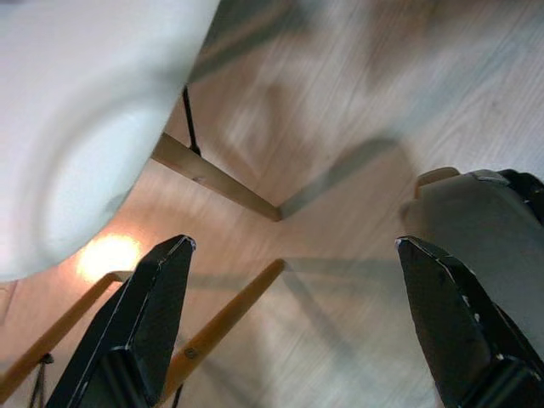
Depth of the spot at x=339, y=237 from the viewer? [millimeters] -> 540 mm
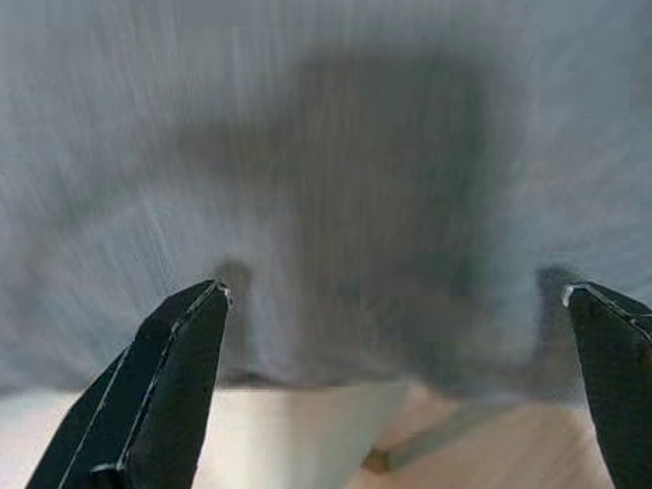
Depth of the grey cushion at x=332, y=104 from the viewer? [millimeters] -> 126 mm
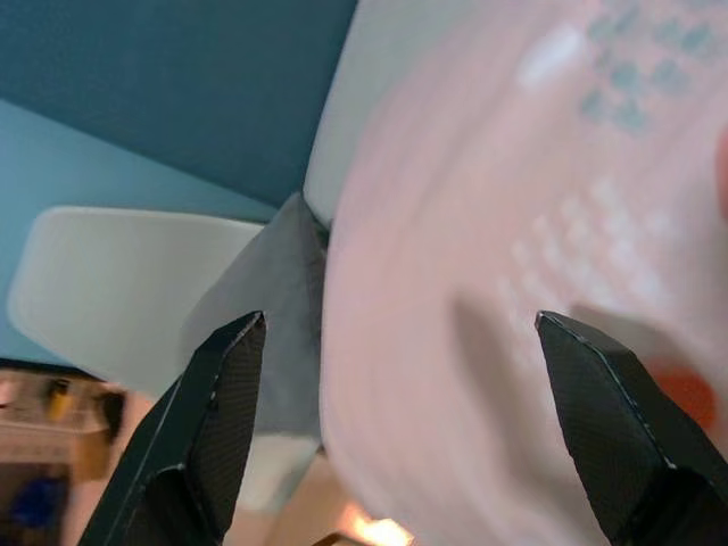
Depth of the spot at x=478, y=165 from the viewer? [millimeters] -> 183 mm
